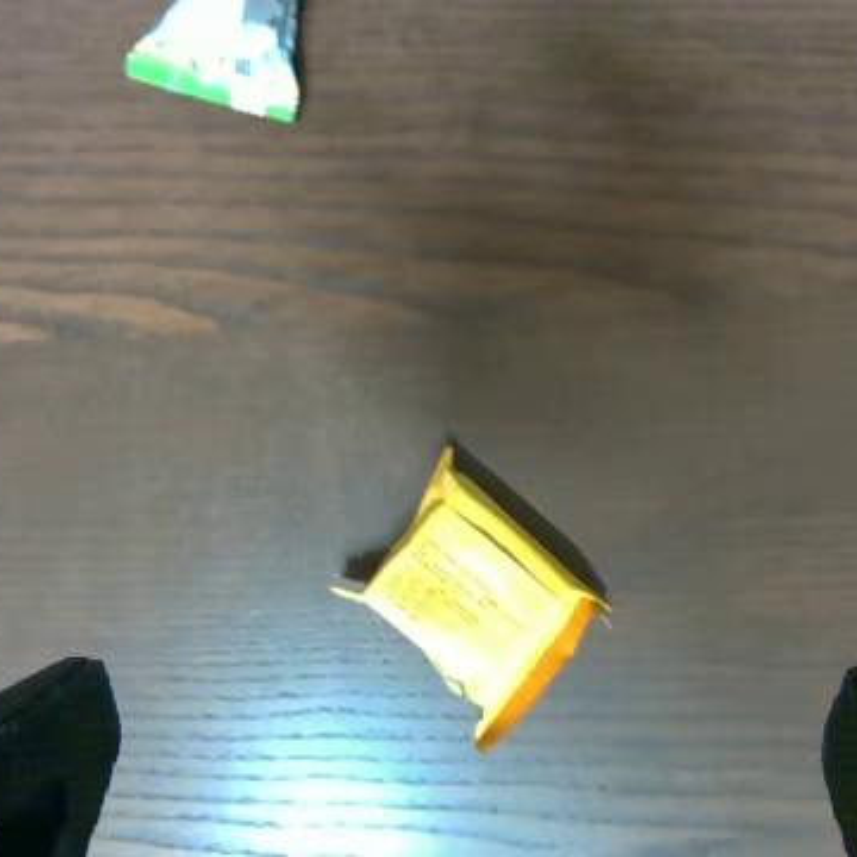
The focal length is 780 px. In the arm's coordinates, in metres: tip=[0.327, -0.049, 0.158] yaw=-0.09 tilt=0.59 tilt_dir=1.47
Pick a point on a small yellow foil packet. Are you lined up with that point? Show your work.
Small yellow foil packet: pixel (472, 591)
Where the gripper would land: (456, 600)
Error right in the picture: about 0.005 m
Error up in the picture: about 0.002 m
Picture right, in the arm's axes = (cos(yaw), sin(yaw)) = (cos(-0.09), sin(-0.09)) = (0.996, -0.090)
Picture up, in the arm's axes = (-sin(yaw), cos(yaw)) = (0.090, 0.996)
Move = error right * picture right + error up * picture up = 0.005 * (0.996, -0.090) + 0.002 * (0.090, 0.996) = (0.005, 0.002) m
New position = tip + move = (0.327, -0.049) + (0.005, 0.002) = (0.332, -0.047) m
Length of the move = sqrt(0.005^2 + 0.002^2) = 0.005 m
Lined up (within 0.02 m)? 0.005 < 0.02, so yes
